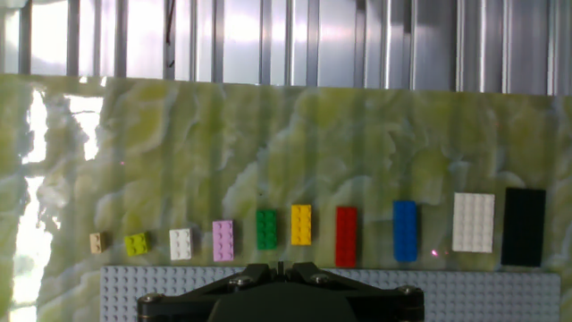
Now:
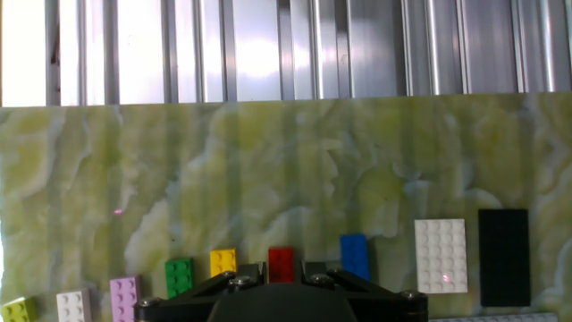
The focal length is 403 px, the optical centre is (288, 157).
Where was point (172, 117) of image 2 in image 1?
[264, 96]
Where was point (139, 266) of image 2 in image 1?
[234, 213]
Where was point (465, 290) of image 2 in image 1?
[490, 250]
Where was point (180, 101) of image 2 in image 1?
[272, 82]
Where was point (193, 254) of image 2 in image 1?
[276, 206]
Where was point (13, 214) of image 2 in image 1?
[134, 165]
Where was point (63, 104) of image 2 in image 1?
[176, 78]
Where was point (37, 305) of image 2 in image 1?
[150, 238]
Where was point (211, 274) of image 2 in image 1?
[291, 224]
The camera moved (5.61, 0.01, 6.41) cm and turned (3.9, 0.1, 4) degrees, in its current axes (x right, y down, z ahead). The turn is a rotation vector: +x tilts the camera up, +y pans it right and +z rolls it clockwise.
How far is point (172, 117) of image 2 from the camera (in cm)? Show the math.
In image 1: (264, 96)
Lens distortion: small
With the camera's turn undone = (264, 96) rotated by (-3.9, -0.1, -4) degrees = (260, 126)
Parallax in x = 260 − 172 = 88 px
Pixels from centre = 260 − 288 = -28 px
Depth = (focal length × move right − pixels from centre × move ahead) ÷ parallax = (403 × 5.61 − (-28) × 6.41) ÷ 88 = (2260.83 − (-179.48)) ÷ 88 = 2440.31 ÷ 88 = 27.7 cm
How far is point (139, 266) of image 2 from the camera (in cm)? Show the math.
In image 1: (234, 213)
Lens distortion: small
With the camera's turn undone = (234, 213) rotated by (-3.9, -0.1, -4) degrees = (238, 245)
Parallax in x = 238 − 139 = 99 px
Pixels from centre = 238 − 288 = -50 px
Depth = (focal length × move right − pixels from centre × move ahead) ÷ parallax = (403 × 5.61 − (-50) × 6.41) ÷ 99 = (2260.83 − (-320.5)) ÷ 99 = 2581.33 ÷ 99 = 26.1 cm
